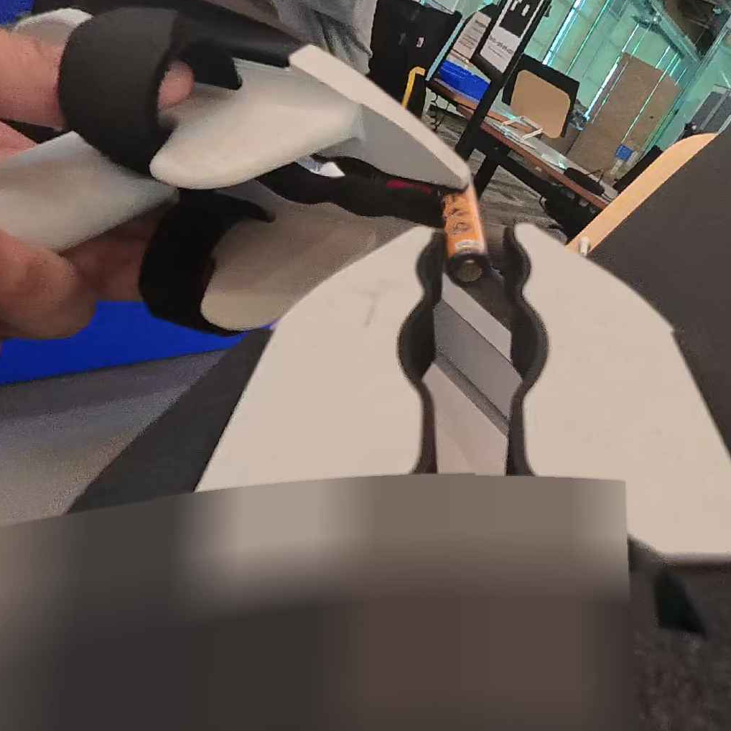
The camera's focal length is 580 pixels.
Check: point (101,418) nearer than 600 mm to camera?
yes
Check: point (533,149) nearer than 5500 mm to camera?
yes
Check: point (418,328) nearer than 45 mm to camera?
no
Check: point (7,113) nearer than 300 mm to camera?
yes
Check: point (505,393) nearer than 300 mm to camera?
no
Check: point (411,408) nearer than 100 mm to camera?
yes
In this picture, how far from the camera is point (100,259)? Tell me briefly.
Close to 180 mm.
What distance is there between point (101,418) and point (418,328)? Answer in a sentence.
I'd say 311 mm.
